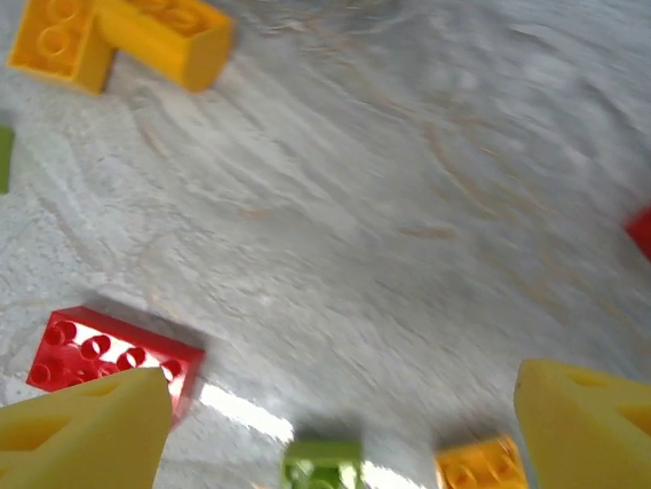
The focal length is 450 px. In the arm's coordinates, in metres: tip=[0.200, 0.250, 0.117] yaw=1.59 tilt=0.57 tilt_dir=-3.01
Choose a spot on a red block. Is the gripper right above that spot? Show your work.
Red block: pixel (87, 345)
Going straight down, the gripper lands at: (357, 325)
Offset right in the image ≈ -0.110 m
Offset up in the image ≈ -0.005 m
Image right, in the arm's axes = (cos(yaw), sin(yaw)) = (cos(1.59), sin(1.59)) = (-0.019, 1.000)
Image up, in the arm's axes = (-sin(yaw), cos(yaw)) = (-1.000, -0.019)
Move = offset right × image right + offset up × image up = -0.110 × (-0.019, 1.000) + (-0.005) × (-1.000, -0.019) = (0.007, -0.110) m
Target = tip + move = (0.200, 0.250) + (0.007, -0.110) = (0.207, 0.140) m
Distance to move = √(0.007² + (-0.110)²) = 0.110 m
Lined up (within 0.02 m)? 0.110 ≥ 0.02, so no
